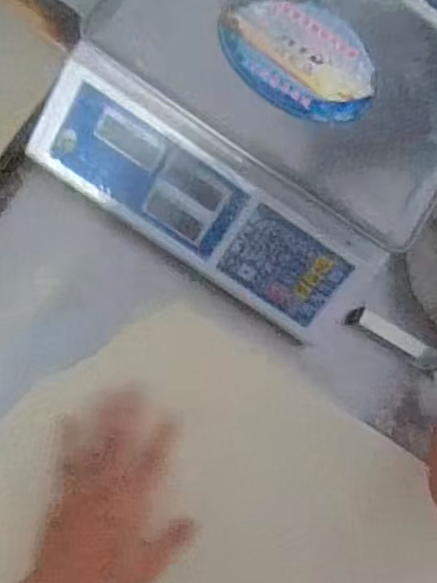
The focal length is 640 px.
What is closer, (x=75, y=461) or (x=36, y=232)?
(x=75, y=461)

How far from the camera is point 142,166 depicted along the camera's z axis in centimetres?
60.3

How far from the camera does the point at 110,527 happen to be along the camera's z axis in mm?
524

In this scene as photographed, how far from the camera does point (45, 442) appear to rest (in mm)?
553

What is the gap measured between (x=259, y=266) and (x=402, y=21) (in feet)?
0.847

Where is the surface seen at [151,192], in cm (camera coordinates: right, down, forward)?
(-6.2, -9.1, 61.0)

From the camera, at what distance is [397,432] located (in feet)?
2.214

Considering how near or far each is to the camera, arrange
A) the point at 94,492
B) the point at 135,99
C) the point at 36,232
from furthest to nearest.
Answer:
the point at 36,232, the point at 135,99, the point at 94,492

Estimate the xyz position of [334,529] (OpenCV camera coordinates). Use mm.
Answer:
(126, 257, 678)

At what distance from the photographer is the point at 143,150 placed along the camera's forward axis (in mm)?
596

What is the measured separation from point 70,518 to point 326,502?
29.8 cm

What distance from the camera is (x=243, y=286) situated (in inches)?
24.88

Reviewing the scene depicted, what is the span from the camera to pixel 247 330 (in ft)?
2.227

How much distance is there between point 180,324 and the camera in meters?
0.668

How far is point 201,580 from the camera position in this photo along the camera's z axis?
0.659 meters

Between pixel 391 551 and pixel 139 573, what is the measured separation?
28.4cm

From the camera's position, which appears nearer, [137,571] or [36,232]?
[137,571]

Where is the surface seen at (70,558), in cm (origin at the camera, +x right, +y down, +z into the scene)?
(-11.9, 21.4, 49.6)

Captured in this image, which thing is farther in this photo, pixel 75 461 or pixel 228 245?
pixel 228 245

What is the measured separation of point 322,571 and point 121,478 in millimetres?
275

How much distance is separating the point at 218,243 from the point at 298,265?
7.8 centimetres

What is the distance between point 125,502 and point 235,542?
0.635ft

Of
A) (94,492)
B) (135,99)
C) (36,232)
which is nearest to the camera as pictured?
(94,492)
